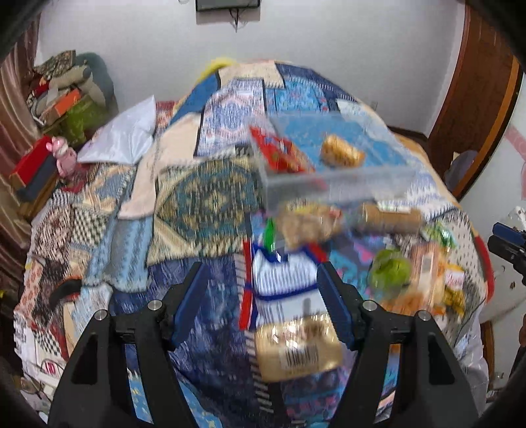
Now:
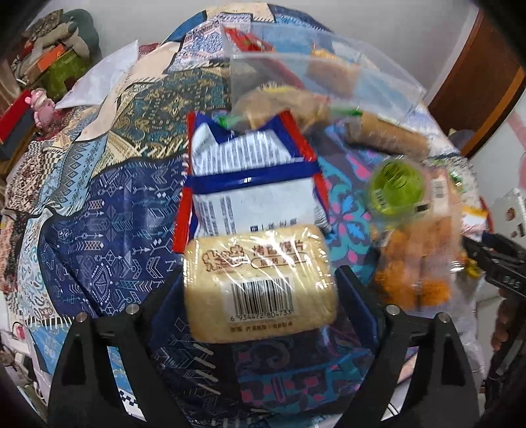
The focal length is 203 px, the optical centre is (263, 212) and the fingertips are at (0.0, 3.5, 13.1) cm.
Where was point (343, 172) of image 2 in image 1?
[351, 260]
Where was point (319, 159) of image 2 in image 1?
[333, 252]
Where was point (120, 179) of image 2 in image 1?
[183, 273]
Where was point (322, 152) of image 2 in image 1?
[336, 246]
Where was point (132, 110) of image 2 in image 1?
[176, 203]
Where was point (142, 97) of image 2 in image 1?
[182, 189]
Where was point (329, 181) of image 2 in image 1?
[341, 270]
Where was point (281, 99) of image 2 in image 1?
[306, 217]
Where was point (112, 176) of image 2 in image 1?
[176, 270]
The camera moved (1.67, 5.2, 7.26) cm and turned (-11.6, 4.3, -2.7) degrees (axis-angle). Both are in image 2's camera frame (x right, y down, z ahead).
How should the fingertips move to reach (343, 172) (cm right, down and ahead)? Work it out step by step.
In image 1: (351, 260)
Lens distortion: too large to triangulate
Depth ~ 16.8 cm
Right of the camera ~ 7.1 cm
Down from the camera ~ -3.5 cm
Offset = (right, down, depth) - fingertips = (7.1, -3.5, 16.8) - (0.0, 3.5, 13.1) = (7.1, -7.0, 3.7) cm
Is that point where the fingertips would close? no
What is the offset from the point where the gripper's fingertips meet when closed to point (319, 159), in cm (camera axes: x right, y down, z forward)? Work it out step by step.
In image 1: (333, 252)
Lens distortion: too large to triangulate
Depth ~ 17.1 cm
Right of the camera ~ 4.9 cm
Down from the camera ~ -4.7 cm
Offset = (right, down, depth) - fingertips = (4.9, -4.7, 17.1) - (0.0, 3.5, 13.1) = (4.9, -8.2, 4.0) cm
Is that point where the fingertips would close? no
